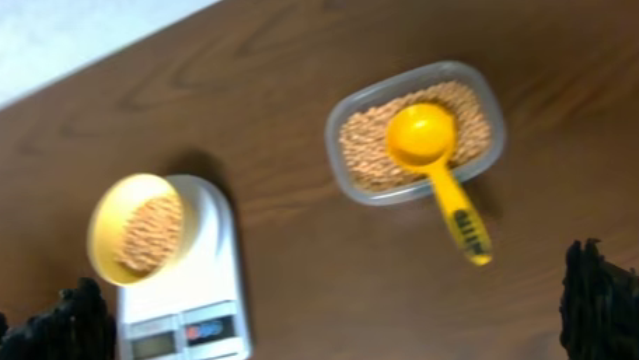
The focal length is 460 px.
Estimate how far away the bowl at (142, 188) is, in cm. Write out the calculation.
Actual span ≈ 11.0 cm
Edge pixels: (115, 184), (159, 272)
Span in pixels = √((159 − 115)² + (272 − 184)²) = 98 px
Depth = focal length × actual span / span in pixels = 460 × 11.0 / 98 = 51.6 cm
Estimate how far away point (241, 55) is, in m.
0.62
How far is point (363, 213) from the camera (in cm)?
48.9
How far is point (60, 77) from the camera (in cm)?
73.2
